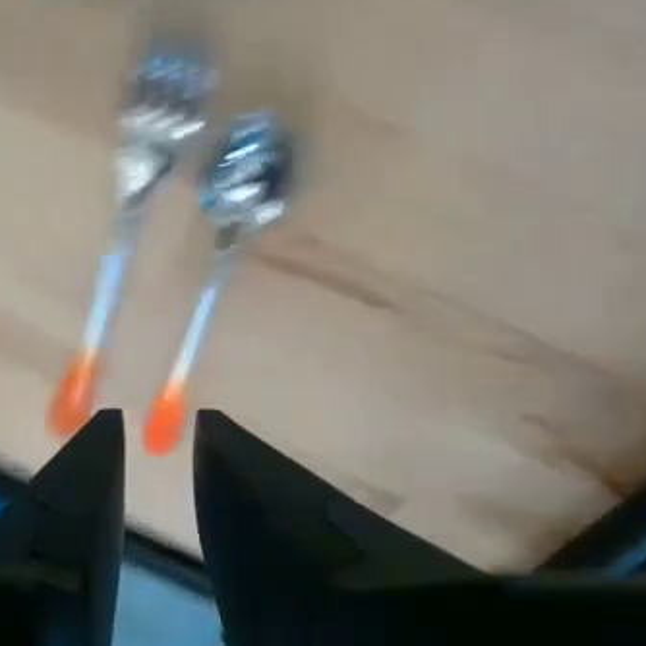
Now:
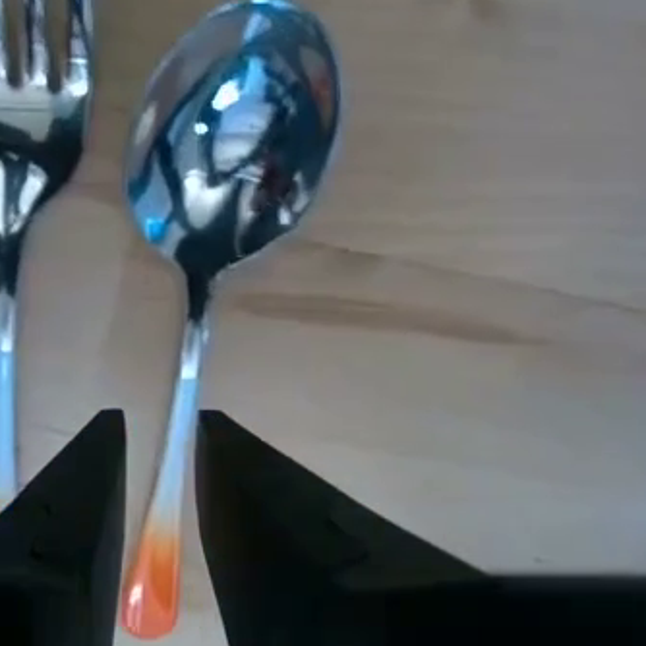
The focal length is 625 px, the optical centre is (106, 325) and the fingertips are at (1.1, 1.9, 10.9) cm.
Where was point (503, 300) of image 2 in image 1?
[385, 281]
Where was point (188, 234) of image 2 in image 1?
[223, 209]
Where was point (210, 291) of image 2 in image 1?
[231, 244]
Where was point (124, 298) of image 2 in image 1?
[187, 240]
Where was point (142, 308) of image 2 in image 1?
[194, 248]
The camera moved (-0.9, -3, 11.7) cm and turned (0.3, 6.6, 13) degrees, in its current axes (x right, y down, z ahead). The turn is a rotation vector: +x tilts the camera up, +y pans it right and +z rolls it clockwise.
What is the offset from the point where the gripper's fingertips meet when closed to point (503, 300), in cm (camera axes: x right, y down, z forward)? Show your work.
Match in image 1: (385, 281)
Lens distortion: small
Without the rotation = (385, 281) rotated by (-0.3, -6.6, -13) degrees = (287, 235)
Disparity in x = 287 − 503 = -216 px
Pixels from centre = 287 − 106 = 181 px
Depth = (focal length × move right − pixels from centre × move ahead) / disparity = (625 × (-0.9) − 181 × 11.7) / (-216) = (-562.5 − 2117.7) / (-216) = -2680.2 / (-216) = 12.4 cm
Right of the camera = (x − centre x) × depth / focal length = (503 − 106) × 12.4 / 625 = 7.9 cm
Down from the camera = (y − centre y) × depth / focal length = (300 − 325) × 12.4 / 625 = -0.5 cm
From the fingertips = (right, down, depth) − fingertips = (7.9, -0.5, 12.4) − (1.1, 1.9, 10.9) = (6.8, -2.4, 1.5) cm
Between the fingers? no
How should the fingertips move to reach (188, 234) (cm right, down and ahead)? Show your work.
Match in image 1: (223, 209)
Lens distortion: small
Without the rotation = (223, 209) rotated by (-0.3, -6.6, -13) degrees = (122, 199)
Disparity in x = 122 − 188 = -66 px
Pixels from centre = 122 − 106 = 16 px
Depth = (focal length × move right − pixels from centre × move ahead) / disparity = (625 × (-0.9) − 16 × 11.7) / (-66) = (-562.5 − 187.2) / (-66) = -749.7 / (-66) = 11.4 cm
Right of the camera = (x − centre x) × depth / focal length = (188 − 106) × 11.4 / 625 = 1.5 cm
Down from the camera = (y − centre y) × depth / focal length = (234 − 325) × 11.4 / 625 = -1.7 cm
From the fingertips = (right, down, depth) − fingertips = (1.5, -1.7, 11.4) − (1.1, 1.9, 10.9) = (0.4, -3.6, 0.5) cm
Between the fingers? no
